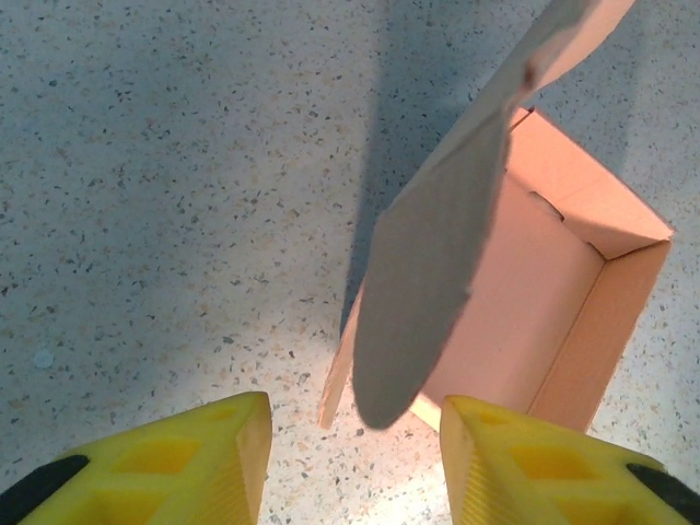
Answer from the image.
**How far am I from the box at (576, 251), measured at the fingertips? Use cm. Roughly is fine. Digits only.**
21

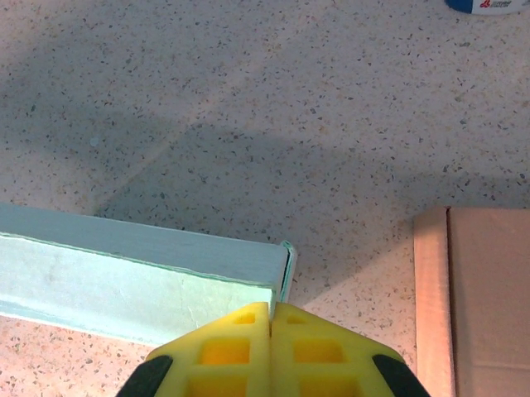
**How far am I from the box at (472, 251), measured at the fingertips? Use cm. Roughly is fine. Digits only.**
13

